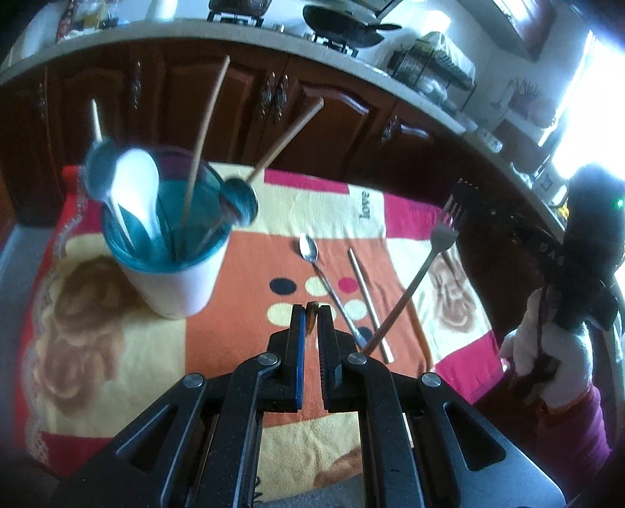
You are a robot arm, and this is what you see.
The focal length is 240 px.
Weighing the spot at (229, 197) against the spot at (402, 372) for camera distance, the nearer is the spot at (229, 197).
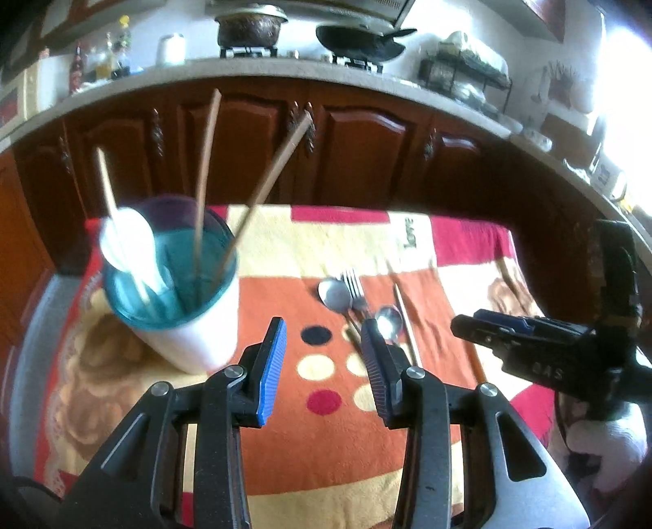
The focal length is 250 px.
Weighing the spot at (306, 161) against the spot at (231, 431) for camera distance, the nearer is the spot at (231, 431).
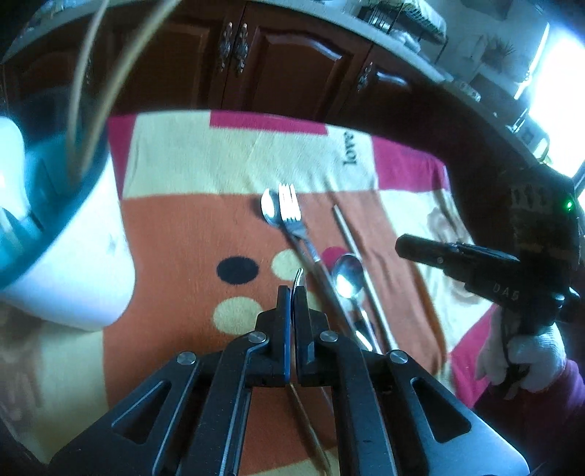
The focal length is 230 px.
Weighing the spot at (380, 344) against the spot at (172, 63) for camera distance, the nearer is the spot at (380, 344).
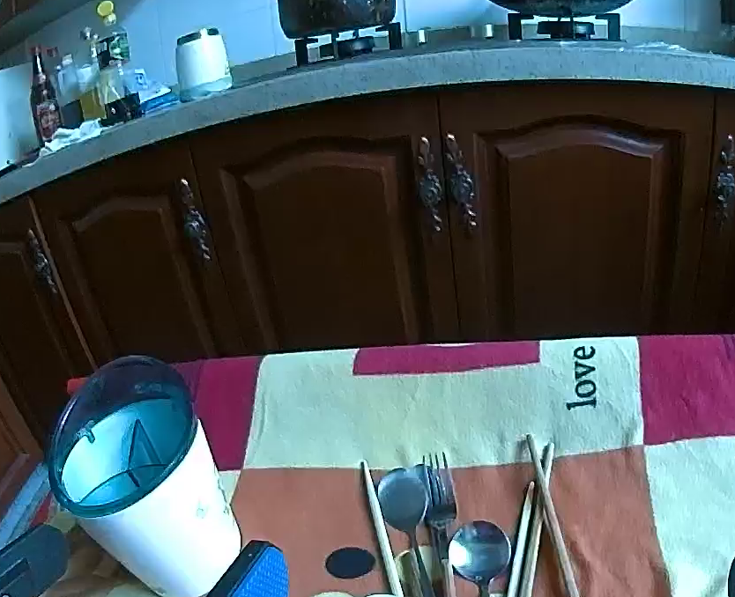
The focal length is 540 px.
Weighing the spot at (216, 168) against the spot at (688, 576) for camera distance, the nearer is the spot at (688, 576).
